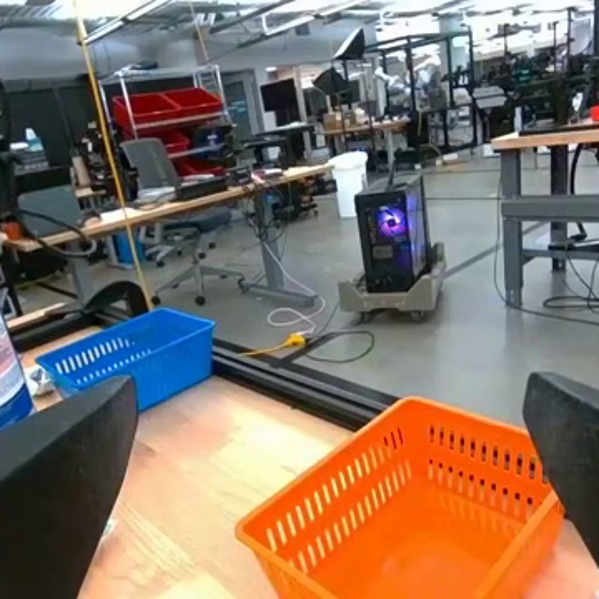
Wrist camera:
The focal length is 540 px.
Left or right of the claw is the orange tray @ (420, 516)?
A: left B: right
B

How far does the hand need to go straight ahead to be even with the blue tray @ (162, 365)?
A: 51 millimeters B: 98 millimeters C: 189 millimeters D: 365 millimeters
D

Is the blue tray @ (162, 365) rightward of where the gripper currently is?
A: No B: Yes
A

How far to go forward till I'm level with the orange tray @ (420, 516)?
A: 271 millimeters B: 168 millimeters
B

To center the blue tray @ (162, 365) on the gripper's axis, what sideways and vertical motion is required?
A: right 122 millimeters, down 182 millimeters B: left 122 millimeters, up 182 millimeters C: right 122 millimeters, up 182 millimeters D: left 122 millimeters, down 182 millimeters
D

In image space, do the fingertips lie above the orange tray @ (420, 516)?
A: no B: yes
B

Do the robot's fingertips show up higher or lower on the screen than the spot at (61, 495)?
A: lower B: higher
B

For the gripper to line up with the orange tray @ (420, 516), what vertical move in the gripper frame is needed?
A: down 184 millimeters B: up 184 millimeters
A

